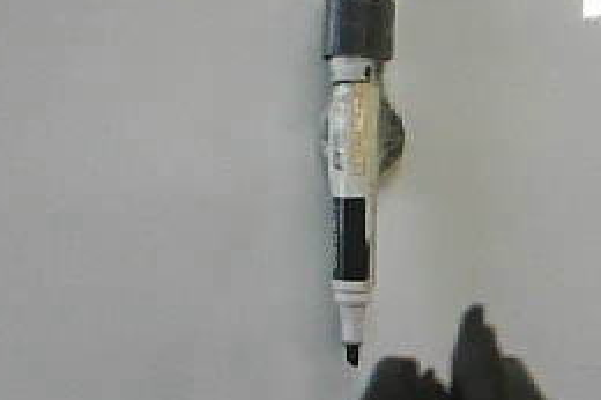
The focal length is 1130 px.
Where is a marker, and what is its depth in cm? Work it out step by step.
Pixel: (364, 126)
Endpoints: (327, 161), (394, 161)
Span in the image = 394 - 327 = 67 px
True span ≈ 2.4 cm
Distance = focal length × true span / span in the image = 1130 × 2.4 / 67 = 40.5 cm
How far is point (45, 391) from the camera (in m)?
0.42
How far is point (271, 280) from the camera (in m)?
0.41
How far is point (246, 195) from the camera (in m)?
0.41
